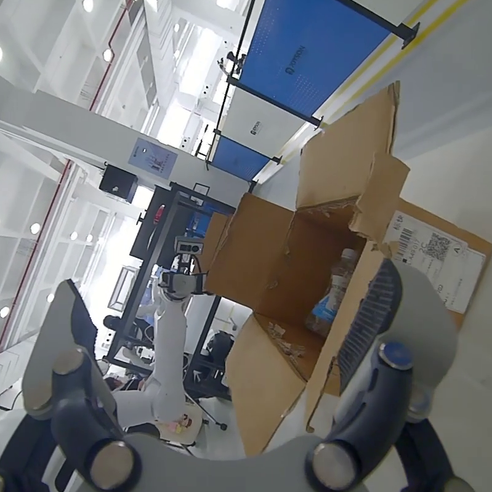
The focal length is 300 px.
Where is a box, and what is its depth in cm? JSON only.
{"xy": [274, 260], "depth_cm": 62.9}
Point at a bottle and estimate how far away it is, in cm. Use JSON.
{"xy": [321, 318], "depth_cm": 56.4}
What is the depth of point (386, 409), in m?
0.062
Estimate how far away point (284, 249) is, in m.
0.622
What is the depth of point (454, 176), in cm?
43.1
